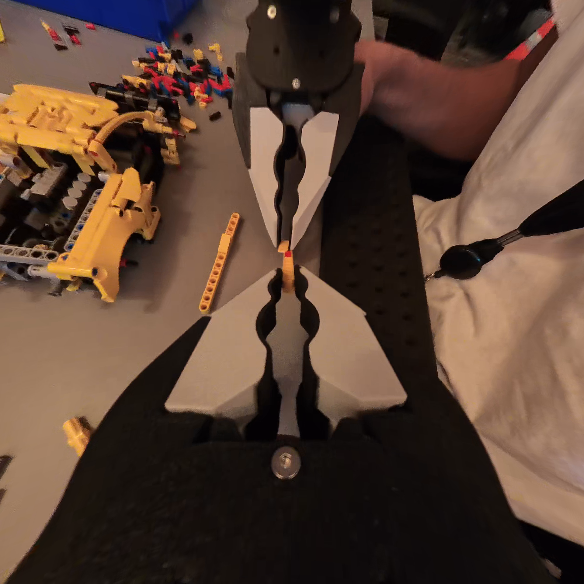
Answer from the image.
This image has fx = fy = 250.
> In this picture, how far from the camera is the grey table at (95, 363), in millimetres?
It's 171 millimetres away.
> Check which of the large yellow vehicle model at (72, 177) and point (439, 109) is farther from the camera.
Point (439, 109) is further.
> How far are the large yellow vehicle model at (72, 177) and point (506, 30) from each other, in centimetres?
Approximately 386 centimetres.
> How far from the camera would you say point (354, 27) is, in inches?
Looks like 6 inches.
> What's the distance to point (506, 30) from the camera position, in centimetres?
I'd estimate 231 centimetres.
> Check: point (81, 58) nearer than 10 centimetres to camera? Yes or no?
No.
